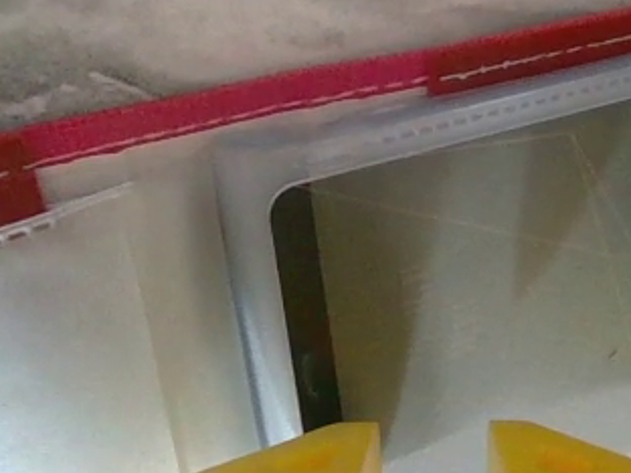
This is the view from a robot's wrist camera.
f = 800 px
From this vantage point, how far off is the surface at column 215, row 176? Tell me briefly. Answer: Close to 8.8 cm.
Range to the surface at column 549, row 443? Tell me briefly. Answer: I'd say 8.2 cm.
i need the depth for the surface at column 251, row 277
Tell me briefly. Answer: Close to 9.2 cm.
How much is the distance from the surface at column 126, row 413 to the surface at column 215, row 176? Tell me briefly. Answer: Roughly 2.9 cm.
